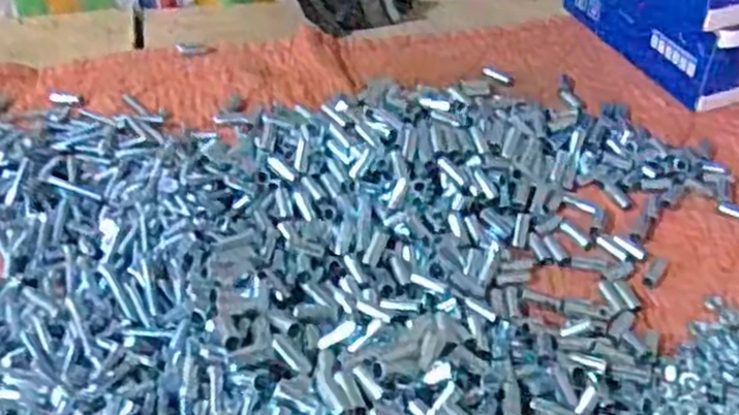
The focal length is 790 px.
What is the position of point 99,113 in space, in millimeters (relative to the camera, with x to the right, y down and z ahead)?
(-277, -98, 822)

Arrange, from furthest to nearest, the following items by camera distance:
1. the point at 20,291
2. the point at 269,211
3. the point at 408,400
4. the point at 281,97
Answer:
the point at 281,97 > the point at 269,211 > the point at 20,291 > the point at 408,400

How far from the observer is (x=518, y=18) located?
1015 mm

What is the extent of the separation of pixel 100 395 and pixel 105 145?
317 mm

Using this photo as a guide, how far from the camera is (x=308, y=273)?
0.663 m

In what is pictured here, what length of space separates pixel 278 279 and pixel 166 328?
0.096 metres

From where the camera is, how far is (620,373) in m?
0.612

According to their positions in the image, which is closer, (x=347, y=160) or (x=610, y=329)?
(x=610, y=329)

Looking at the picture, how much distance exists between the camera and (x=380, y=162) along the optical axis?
0.751 meters

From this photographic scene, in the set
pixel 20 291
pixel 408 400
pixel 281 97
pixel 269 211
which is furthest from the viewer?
pixel 281 97

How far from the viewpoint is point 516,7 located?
1.039 m

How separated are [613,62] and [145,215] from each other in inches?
22.85

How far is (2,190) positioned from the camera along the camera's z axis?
722 mm

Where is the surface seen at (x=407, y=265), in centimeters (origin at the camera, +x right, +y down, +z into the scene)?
(3.3, 5.0, 68.2)

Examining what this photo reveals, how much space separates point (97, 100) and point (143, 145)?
10.0 centimetres

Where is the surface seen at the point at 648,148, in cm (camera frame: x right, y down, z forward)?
(29.0, -6.2, 80.3)

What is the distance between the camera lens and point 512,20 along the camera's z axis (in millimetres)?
1014

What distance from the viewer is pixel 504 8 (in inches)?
40.75

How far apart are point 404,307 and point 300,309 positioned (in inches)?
3.28

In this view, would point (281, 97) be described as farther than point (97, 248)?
Yes

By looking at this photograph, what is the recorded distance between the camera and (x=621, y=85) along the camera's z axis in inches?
35.69

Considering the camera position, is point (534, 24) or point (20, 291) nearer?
point (20, 291)

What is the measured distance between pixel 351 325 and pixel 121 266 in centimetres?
19.8
